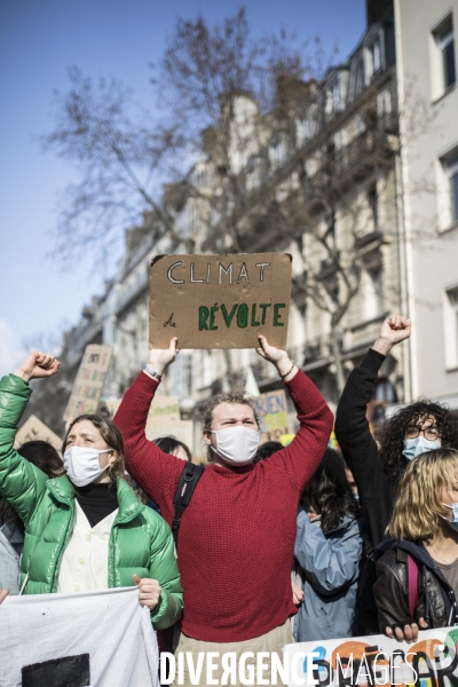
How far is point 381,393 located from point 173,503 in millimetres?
17677

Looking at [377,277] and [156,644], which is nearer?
[156,644]

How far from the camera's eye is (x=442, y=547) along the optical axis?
297 centimetres

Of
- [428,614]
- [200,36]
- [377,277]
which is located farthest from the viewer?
[377,277]

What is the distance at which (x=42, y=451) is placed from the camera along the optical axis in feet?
12.7

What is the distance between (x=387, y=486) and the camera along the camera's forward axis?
3613mm

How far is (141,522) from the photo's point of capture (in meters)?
3.02

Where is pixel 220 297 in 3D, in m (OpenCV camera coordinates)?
(-0.04, -0.22, 3.51)

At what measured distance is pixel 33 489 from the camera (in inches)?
121

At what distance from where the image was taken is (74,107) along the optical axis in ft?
57.0

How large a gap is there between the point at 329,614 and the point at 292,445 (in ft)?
2.77

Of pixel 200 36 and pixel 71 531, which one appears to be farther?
pixel 200 36

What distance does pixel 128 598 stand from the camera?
2947mm

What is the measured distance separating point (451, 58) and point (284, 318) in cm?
1654

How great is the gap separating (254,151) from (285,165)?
1490mm

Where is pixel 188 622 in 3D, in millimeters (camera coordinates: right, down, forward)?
(-164, 1125, 3037)

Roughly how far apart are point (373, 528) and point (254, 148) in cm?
1866

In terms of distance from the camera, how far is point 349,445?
3.54 metres

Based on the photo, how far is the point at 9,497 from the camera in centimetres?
301

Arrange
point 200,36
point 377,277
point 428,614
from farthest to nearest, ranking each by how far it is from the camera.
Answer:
point 377,277
point 200,36
point 428,614

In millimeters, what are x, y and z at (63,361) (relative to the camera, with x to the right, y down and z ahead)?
(-10518, 1128, 47844)

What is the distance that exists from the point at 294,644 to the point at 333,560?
0.69 metres

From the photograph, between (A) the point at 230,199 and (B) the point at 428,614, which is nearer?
(B) the point at 428,614
